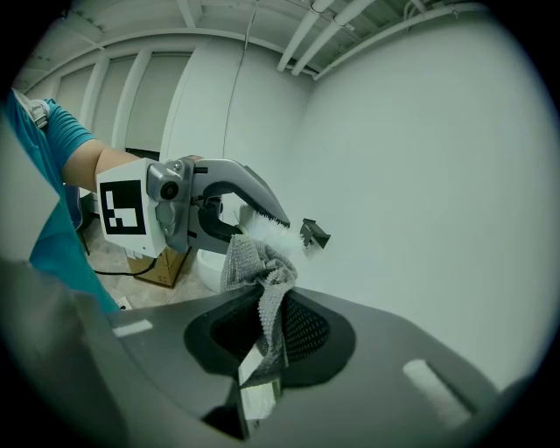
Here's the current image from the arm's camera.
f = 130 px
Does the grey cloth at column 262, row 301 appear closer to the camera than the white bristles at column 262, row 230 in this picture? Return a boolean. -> true
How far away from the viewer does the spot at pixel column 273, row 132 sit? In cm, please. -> 135.7 cm
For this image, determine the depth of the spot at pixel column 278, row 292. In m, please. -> 0.090 m
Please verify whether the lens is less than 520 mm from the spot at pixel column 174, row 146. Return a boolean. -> false
